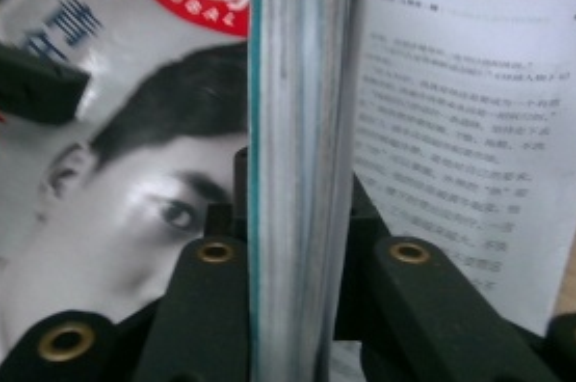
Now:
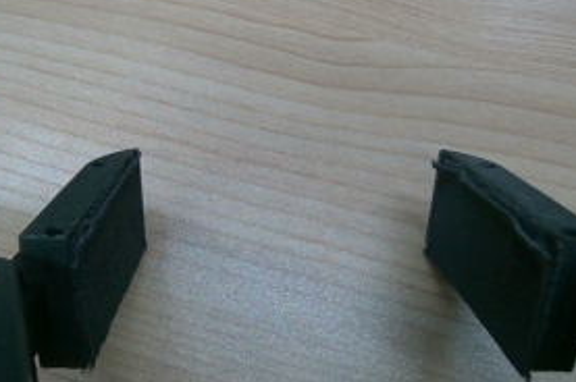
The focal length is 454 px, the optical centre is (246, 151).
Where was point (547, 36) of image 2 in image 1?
out of view
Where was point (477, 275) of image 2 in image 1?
on the gripper
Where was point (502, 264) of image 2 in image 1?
on the gripper
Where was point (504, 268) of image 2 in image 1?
on the gripper
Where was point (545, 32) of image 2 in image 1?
out of view
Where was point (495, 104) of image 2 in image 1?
out of view
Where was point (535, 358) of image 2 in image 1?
on the gripper
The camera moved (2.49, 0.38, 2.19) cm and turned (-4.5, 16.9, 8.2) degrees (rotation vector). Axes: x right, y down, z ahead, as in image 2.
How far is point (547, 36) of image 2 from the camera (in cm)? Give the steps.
In image 1: out of view, so can't triangulate
Depth ≈ 13.7 cm
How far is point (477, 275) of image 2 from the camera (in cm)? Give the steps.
In image 1: it moves with the camera, so can't triangulate
Depth ≈ 7.6 cm
